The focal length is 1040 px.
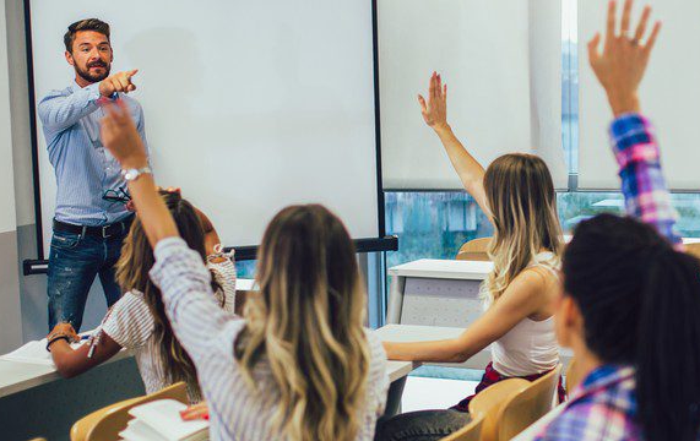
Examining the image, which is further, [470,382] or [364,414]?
[470,382]

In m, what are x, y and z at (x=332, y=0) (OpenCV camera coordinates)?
(-0.09, -1.19, 5.75)

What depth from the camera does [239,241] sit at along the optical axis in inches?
227

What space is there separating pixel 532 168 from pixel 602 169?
3.08 metres

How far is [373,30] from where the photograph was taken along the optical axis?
5.76 metres

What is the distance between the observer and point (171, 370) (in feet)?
9.57

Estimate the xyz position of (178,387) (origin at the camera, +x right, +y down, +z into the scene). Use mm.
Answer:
(-440, 433, 2727)

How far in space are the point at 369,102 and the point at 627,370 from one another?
4578mm

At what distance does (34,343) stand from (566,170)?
3444 mm

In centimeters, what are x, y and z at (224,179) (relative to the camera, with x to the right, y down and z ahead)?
(-67, -22, 575)

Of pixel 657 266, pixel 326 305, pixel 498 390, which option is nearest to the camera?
pixel 657 266

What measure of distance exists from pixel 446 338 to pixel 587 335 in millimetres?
1918

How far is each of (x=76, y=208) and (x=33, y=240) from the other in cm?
75

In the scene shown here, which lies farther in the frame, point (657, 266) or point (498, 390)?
point (498, 390)

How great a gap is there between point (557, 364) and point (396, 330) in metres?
0.75

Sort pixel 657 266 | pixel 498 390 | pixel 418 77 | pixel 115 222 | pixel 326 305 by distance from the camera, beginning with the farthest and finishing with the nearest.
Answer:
pixel 418 77
pixel 115 222
pixel 498 390
pixel 326 305
pixel 657 266

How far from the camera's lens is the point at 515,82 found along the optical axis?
603 centimetres

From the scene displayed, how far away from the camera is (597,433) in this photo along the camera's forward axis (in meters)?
1.28

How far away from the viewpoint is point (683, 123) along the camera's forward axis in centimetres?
559

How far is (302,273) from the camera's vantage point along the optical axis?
6.03 feet

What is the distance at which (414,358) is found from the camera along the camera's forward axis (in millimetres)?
2970

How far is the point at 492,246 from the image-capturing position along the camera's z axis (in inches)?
118

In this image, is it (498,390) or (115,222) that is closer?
(498,390)
